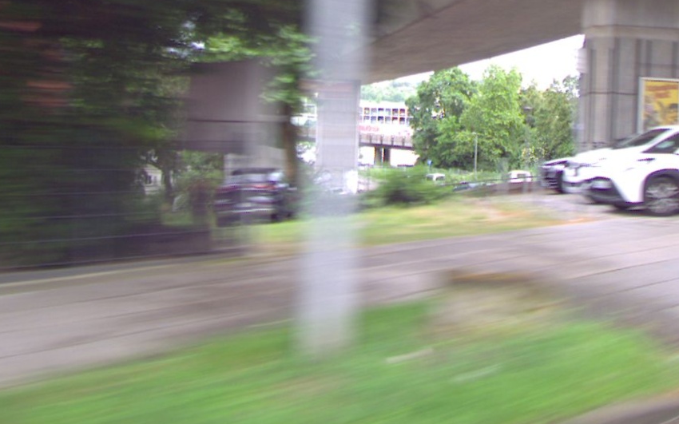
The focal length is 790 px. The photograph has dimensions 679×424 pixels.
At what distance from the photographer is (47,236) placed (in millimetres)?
7409

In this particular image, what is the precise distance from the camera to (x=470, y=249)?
28.3 ft

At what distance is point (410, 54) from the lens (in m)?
52.5

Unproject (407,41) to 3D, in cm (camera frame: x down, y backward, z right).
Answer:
(-926, -4393, 385)

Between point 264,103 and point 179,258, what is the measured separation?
1936cm

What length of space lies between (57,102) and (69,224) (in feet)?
3.57

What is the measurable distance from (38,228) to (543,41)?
135ft

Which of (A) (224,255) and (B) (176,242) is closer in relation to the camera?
(A) (224,255)

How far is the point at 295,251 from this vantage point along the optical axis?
848 cm

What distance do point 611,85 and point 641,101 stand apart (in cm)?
102

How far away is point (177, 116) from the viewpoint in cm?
829

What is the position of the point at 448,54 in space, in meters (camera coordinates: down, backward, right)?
(-10.28, -53.00, 7.44)

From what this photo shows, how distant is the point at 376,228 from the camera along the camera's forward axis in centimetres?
1174

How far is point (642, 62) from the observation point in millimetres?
23153

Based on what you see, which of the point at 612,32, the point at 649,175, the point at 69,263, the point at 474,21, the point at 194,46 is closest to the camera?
the point at 194,46

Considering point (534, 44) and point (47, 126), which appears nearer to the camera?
point (47, 126)

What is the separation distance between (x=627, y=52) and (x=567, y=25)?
1490 cm

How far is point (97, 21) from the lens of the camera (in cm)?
796

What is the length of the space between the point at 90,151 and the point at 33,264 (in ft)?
3.71

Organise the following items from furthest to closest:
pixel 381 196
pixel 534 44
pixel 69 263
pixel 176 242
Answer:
pixel 534 44 > pixel 381 196 > pixel 176 242 > pixel 69 263

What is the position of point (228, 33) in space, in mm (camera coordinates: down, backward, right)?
(-1796, -8176, -1152)

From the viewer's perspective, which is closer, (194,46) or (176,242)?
(194,46)

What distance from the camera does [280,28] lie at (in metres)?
10.7
